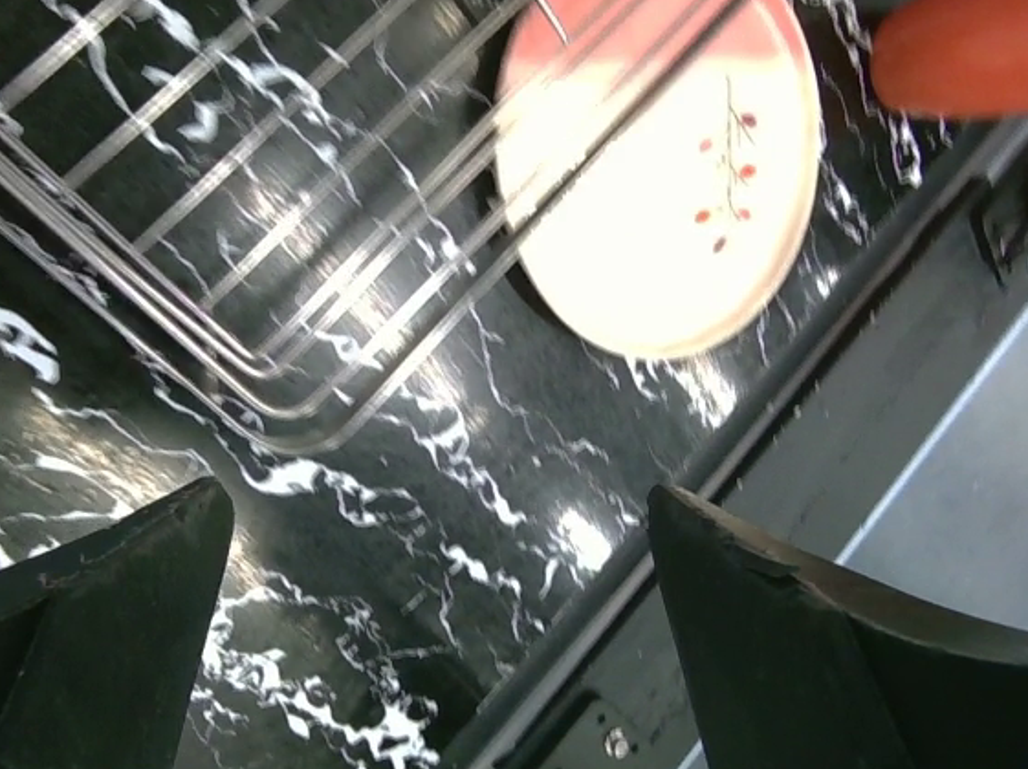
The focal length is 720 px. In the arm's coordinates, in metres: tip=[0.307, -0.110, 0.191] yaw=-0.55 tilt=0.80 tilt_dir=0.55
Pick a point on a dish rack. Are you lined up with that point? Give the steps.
Dish rack: at (235, 370)
Going straight down, the gripper lands at: (270, 382)
Offset right in the picture ≈ -0.014 m
Offset up in the picture ≈ 0.006 m
Picture right, in the arm's axes = (cos(yaw), sin(yaw)) = (cos(-0.55), sin(-0.55)) = (0.853, -0.523)
Picture up, in the arm's axes = (-sin(yaw), cos(yaw)) = (0.523, 0.853)
Move = offset right · picture right + offset up · picture up = -0.014 · (0.853, -0.523) + 0.006 · (0.523, 0.853) = (-0.009, 0.012) m
Goal = tip + move = (0.307, -0.110) + (-0.009, 0.012) = (0.298, -0.098) m
Length of the move = √((-0.009)² + 0.012²) = 0.015 m
Lined up (within 0.02 m)? 0.015 < 0.02, so yes
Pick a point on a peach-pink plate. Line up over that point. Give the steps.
Peach-pink plate: at (671, 242)
Going straight down, the gripper lands at: (270, 382)
Offset right in the picture ≈ 0.210 m
Offset up in the picture ≈ 0.065 m
Picture right, in the arm's axes = (cos(yaw), sin(yaw)) = (cos(-0.55), sin(-0.55)) = (0.853, -0.523)
Picture up, in the arm's axes = (-sin(yaw), cos(yaw)) = (0.523, 0.853)
Move = offset right · picture right + offset up · picture up = 0.210 · (0.853, -0.523) + 0.065 · (0.523, 0.853) = (0.213, -0.054) m
Goal = tip + move = (0.307, -0.110) + (0.213, -0.054) = (0.520, -0.164) m
Length of the move = √(0.213² + (-0.054)²) = 0.220 m
Already lined up (within 0.02 m)? 0.220 ≥ 0.02, so no
